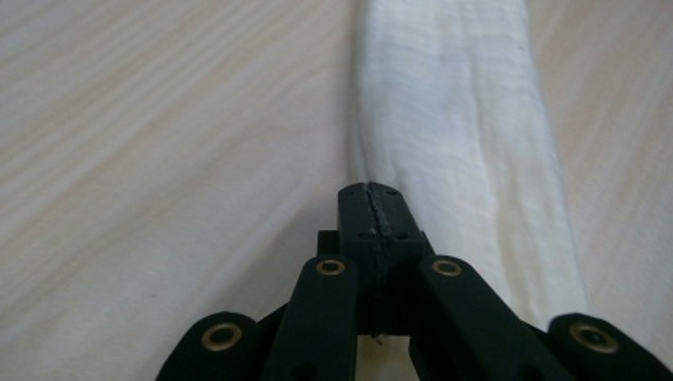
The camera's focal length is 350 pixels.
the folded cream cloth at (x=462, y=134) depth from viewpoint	12 centimetres
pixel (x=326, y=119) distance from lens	14 centimetres
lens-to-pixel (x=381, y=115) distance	12 centimetres
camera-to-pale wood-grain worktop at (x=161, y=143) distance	13 centimetres
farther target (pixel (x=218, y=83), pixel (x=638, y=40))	Pixel (x=638, y=40)
